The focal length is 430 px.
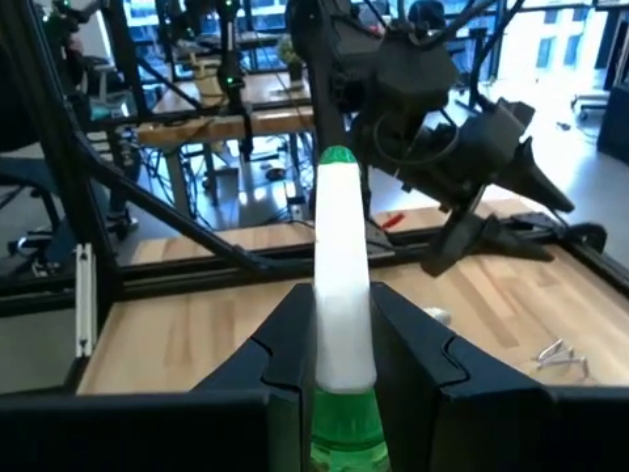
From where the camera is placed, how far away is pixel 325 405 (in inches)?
3.90

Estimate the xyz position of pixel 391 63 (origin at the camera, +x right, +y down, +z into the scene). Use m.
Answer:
(0.058, -0.131, 0.322)

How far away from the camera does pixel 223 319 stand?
23.78 inches

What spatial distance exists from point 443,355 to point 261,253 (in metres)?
0.653

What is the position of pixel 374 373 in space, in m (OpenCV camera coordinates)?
(0.013, 0.030, 0.094)

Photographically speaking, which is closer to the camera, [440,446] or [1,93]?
[440,446]

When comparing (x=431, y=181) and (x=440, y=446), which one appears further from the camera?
(x=431, y=181)

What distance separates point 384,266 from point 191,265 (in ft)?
1.025

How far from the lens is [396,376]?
7.9 cm

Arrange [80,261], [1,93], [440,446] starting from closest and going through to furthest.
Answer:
[440,446] → [80,261] → [1,93]

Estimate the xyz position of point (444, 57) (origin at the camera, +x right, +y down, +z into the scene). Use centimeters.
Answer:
(10.0, -13.8, 32.6)

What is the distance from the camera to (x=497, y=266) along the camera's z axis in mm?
673

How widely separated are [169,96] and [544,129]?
3.485m

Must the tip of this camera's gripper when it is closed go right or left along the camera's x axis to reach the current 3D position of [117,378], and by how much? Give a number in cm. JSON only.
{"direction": "left", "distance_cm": 25.0}

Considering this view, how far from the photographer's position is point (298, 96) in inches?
72.59

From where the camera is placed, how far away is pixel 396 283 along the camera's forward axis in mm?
650

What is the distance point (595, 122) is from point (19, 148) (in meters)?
4.487

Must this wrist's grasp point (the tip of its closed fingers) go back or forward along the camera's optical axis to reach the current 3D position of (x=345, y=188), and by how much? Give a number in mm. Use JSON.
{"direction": "forward", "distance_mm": 23}

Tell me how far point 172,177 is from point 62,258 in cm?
90.7

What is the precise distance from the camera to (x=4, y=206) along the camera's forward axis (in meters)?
3.050

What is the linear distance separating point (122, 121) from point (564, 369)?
5.372 feet

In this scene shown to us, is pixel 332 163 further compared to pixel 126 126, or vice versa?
pixel 126 126

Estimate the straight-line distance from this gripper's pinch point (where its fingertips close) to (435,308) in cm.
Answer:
49.4

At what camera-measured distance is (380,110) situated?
351mm

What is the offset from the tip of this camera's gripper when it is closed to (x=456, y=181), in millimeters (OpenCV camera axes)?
(117, -65, 267)

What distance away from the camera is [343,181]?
13.5 cm

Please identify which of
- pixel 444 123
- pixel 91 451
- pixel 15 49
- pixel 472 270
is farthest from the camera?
pixel 472 270
